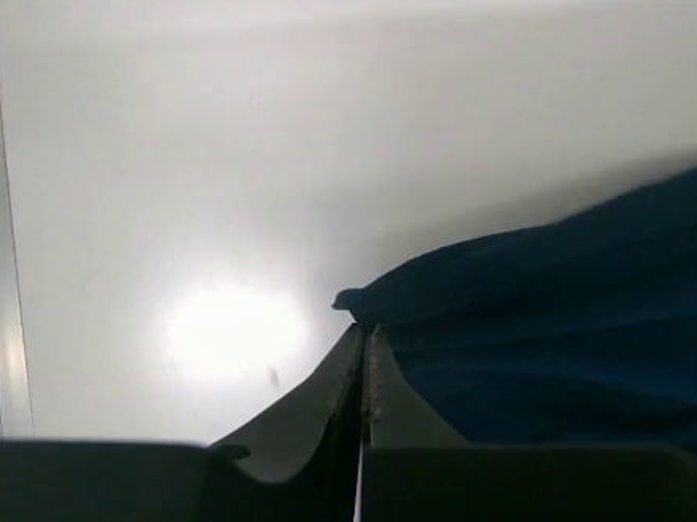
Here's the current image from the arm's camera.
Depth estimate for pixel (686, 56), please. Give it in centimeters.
It's 40.7 cm away.
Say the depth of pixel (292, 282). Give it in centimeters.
Its depth is about 40.4 cm.
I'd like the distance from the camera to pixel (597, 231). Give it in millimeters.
About 372 mm from the camera.
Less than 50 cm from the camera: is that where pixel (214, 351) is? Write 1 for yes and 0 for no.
1
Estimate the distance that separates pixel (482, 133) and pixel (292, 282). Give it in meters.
Around 0.158 m, point to point.
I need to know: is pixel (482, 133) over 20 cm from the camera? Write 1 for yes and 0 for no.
1
